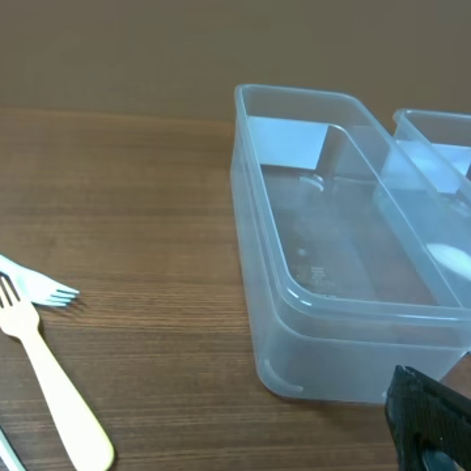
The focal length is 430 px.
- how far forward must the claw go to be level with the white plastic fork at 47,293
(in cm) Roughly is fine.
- 20 centimetres
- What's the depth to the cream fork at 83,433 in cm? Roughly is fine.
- 24 centimetres
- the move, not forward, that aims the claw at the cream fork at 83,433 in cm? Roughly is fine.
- left 6 centimetres and down 13 centimetres
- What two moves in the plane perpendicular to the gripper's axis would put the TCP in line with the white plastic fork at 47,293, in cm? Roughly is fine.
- left 10 centimetres and down 11 centimetres
